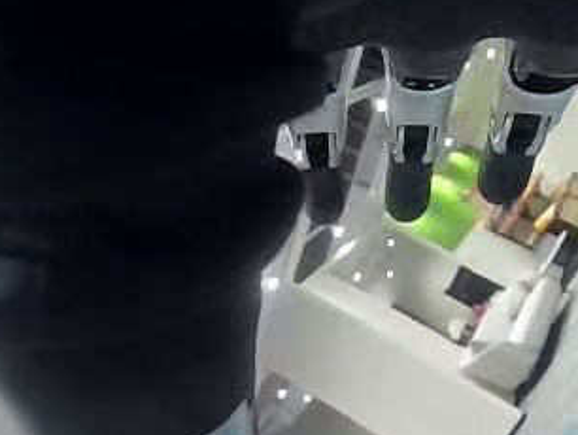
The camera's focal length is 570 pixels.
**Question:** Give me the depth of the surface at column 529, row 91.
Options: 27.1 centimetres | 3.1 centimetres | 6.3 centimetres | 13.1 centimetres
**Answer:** 13.1 centimetres

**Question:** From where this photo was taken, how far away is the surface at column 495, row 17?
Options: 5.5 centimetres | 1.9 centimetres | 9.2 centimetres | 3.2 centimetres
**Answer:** 9.2 centimetres

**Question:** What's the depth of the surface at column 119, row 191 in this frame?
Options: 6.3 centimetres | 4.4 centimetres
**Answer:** 6.3 centimetres

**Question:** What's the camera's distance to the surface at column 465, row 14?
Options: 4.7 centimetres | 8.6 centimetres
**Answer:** 8.6 centimetres

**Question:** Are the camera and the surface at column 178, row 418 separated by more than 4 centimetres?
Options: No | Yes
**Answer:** Yes

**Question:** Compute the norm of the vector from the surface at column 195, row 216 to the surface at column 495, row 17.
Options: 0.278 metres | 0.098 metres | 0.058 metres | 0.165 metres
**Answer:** 0.058 metres

